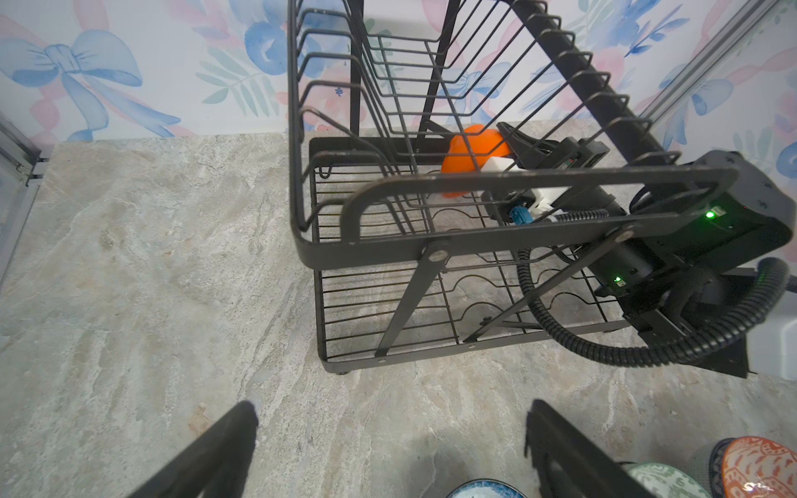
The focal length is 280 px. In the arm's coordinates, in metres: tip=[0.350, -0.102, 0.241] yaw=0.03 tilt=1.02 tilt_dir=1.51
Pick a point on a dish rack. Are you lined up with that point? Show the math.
Dish rack: pixel (411, 256)
Where the gripper would land if lowered vertically: (357, 431)
Error right in the picture ≈ 0.009 m
Error up in the picture ≈ 0.055 m
Picture right, in the arm's axes = (cos(yaw), sin(yaw)) = (cos(0.03), sin(0.03)) = (1.000, 0.030)
Picture up, in the arm's axes = (-sin(yaw), cos(yaw)) = (-0.030, 1.000)
Move = error right × picture right + error up × picture up = 0.009 × (1.000, 0.030) + 0.055 × (-0.030, 1.000) = (0.007, 0.055) m
Target = tip + move = (0.350, -0.102) + (0.007, 0.055) = (0.357, -0.047) m
Length of the move = √(0.007² + 0.055²) = 0.055 m
Lined up (within 0.02 m)? 0.055 ≥ 0.02, so no
